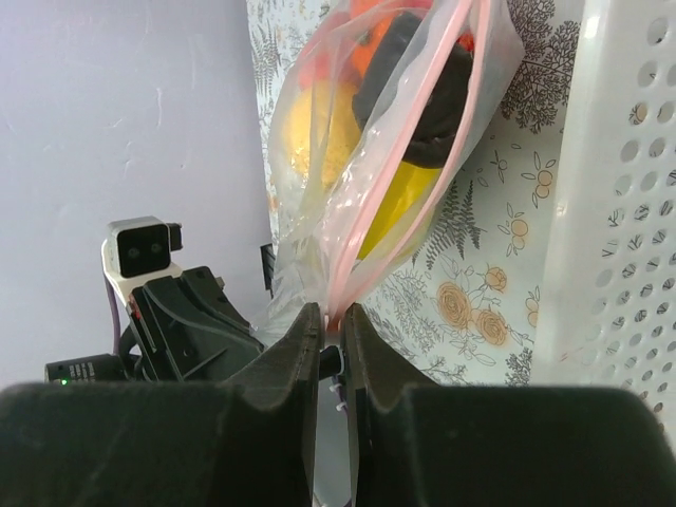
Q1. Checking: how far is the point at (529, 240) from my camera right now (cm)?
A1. The depth is 25.9 centimeters.

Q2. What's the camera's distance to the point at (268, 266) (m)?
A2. That's 0.808 meters.

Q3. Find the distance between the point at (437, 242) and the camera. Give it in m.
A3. Somewhere near 0.340 meters.

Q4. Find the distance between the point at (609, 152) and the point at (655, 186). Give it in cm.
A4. 2.9 centimeters

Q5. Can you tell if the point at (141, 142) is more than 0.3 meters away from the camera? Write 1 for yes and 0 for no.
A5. 1

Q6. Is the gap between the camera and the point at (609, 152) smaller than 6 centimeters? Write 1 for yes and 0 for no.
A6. 0

